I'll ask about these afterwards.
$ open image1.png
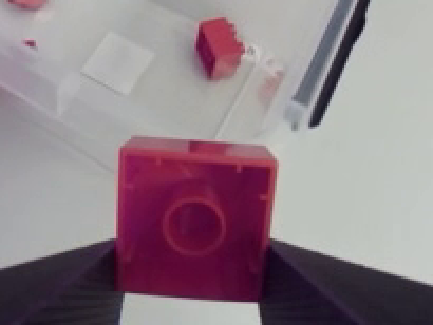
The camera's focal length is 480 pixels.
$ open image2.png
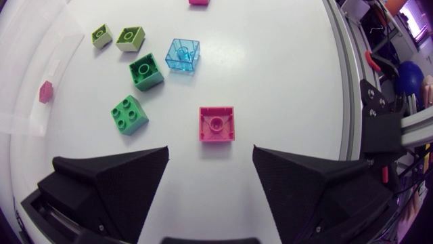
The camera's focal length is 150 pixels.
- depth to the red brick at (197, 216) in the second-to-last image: 9.4 cm
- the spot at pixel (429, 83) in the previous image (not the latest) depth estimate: 37.5 cm
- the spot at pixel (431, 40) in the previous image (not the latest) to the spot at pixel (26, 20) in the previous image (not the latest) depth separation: 5.4 cm
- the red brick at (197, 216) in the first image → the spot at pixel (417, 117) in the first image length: 31.9 cm
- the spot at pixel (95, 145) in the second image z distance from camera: 15.6 cm
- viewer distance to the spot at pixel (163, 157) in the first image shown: 9.1 cm
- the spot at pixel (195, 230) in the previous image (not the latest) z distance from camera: 9.5 cm
